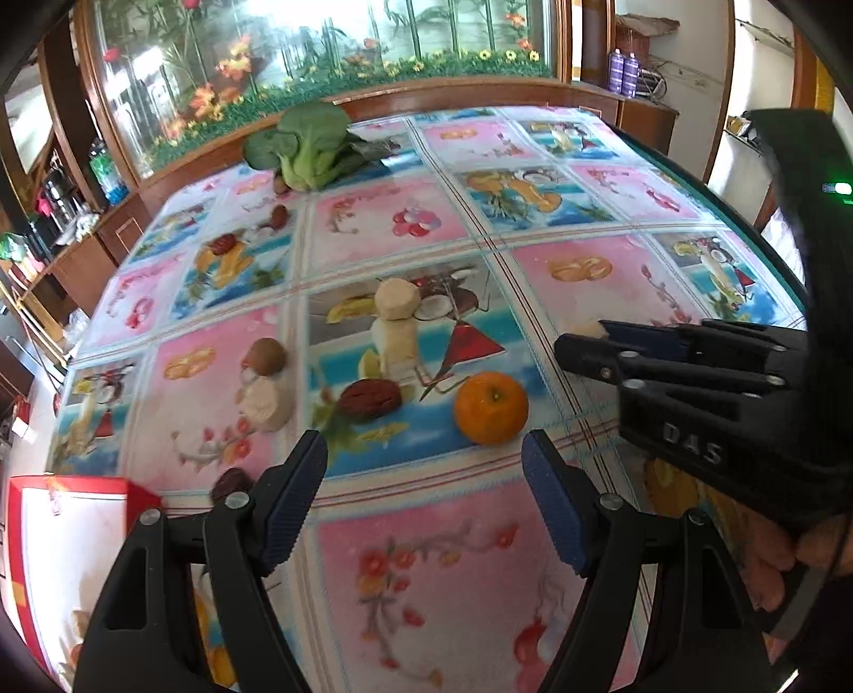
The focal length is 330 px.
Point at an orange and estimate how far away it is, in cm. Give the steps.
Position in the image: (490, 405)
Edges: (453, 408), (528, 408)
Size in pixels = 528 - 453 = 75 px
True size ≈ 3.2 cm
Depth = focal length · true size / size in pixels = 330 · 3.2 / 75 = 14.1 cm
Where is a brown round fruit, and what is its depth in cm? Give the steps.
Position in the image: (365, 400)
Edges: (337, 409), (399, 388)
Size in pixels = √((399 - 337)² + (409 - 388)²) = 65 px
True size ≈ 3.2 cm
Depth = focal length · true size / size in pixels = 330 · 3.2 / 65 = 16.2 cm
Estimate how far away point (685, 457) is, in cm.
6.2
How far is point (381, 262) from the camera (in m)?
0.227
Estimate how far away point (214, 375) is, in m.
0.184
